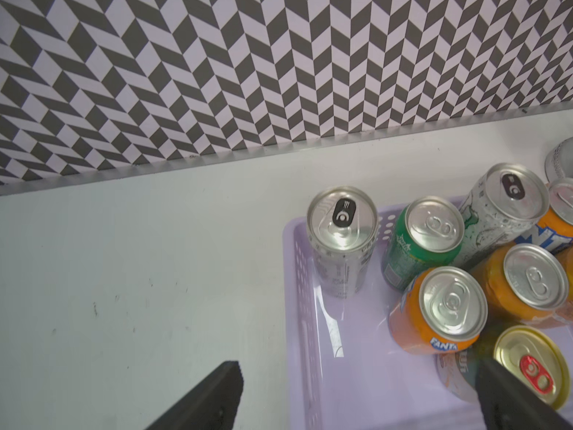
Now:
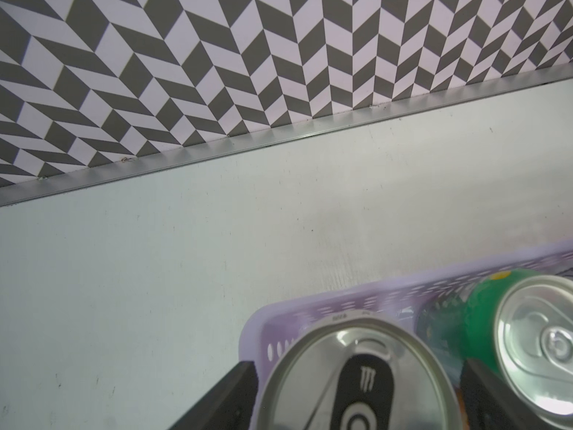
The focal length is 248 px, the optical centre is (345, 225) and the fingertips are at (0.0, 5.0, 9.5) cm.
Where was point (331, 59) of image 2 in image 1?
[335, 100]
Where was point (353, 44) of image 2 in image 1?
[349, 93]
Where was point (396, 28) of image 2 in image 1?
[375, 85]
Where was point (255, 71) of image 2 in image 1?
[288, 105]
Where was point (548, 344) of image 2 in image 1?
[429, 222]
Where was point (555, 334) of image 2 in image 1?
[432, 218]
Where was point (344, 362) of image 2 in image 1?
[337, 200]
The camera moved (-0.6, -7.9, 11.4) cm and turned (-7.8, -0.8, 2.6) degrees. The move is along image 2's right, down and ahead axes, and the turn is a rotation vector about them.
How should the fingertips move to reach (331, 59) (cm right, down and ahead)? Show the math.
Same point in image 1: (335, 100)
Lens distortion: small
Corrected for the turn = (335, 100) rotated by (7.8, 0.8, -2.6) degrees = (331, 55)
Parallax in y = 55 - 59 = -4 px, too small to triangulate
Depth by eye ≈ 23.5 cm
Right of the camera ≈ -1.4 cm
Down from the camera ≈ -14.8 cm
Offset = (right, down, depth) - fingertips = (-1.4, -14.8, 23.5) - (0.0, 5.0, 9.5) = (-1.4, -19.8, 14.0) cm
Would closing now pinch that exact spot? no
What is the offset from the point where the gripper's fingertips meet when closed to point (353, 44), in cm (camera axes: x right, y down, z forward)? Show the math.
Same point in image 1: (349, 93)
Lens distortion: small
Corrected for the turn = (349, 93) rotated by (7.8, 0.8, -2.6) degrees = (346, 46)
Parallax in x = 346 - 353 = -7 px, too small to triangulate
Depth by eye ≈ 22.8 cm
Right of the camera ≈ 0.7 cm
Down from the camera ≈ -15.6 cm
Offset = (right, down, depth) - fingertips = (0.7, -15.6, 22.8) - (0.0, 5.0, 9.5) = (0.7, -20.6, 13.3) cm
Would closing now pinch that exact spot? no
